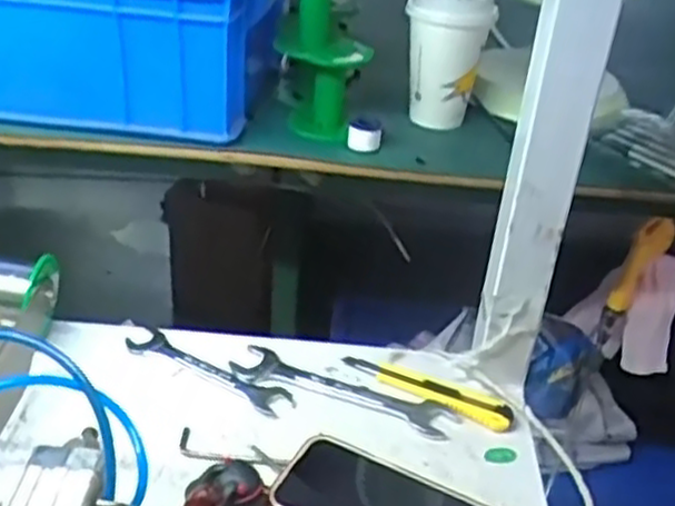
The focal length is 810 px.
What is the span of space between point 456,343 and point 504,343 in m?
0.382

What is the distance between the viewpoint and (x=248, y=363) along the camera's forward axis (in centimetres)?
65.3

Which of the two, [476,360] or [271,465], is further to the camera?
[476,360]

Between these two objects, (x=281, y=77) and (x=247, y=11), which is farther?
(x=281, y=77)

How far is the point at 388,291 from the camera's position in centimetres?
114.7

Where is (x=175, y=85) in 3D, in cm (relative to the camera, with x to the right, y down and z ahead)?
(-12.8, -13.2, 63.4)

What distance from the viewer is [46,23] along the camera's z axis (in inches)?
24.94

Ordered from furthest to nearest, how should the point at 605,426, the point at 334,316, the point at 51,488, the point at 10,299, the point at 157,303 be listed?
the point at 157,303
the point at 334,316
the point at 605,426
the point at 10,299
the point at 51,488

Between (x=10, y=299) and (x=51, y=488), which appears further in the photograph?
(x=10, y=299)

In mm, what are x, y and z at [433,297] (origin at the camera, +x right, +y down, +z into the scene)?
(134, 62, 1128)

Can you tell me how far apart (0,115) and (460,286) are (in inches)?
24.72

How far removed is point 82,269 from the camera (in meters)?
1.775

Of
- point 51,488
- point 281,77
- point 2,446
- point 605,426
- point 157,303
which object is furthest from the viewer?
point 157,303

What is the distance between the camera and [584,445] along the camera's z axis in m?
1.014

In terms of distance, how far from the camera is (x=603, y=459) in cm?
102.6

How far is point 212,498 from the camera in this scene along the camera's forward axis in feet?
1.533

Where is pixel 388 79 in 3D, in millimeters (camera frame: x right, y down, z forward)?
(51, -175, 810)

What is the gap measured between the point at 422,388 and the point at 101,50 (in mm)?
366

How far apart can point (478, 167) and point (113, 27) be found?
0.329 metres

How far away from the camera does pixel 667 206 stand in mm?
669

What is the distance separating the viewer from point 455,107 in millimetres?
731

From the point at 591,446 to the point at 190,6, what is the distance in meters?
0.734

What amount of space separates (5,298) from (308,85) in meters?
0.331
